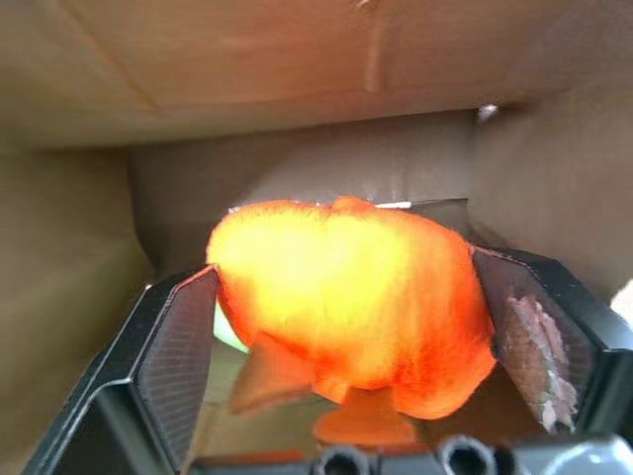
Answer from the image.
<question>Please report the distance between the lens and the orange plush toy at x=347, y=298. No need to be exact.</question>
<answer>~91 mm.</answer>
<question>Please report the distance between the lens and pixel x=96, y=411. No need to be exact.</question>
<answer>~59 mm.</answer>
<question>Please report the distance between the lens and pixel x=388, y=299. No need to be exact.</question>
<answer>~89 mm.</answer>
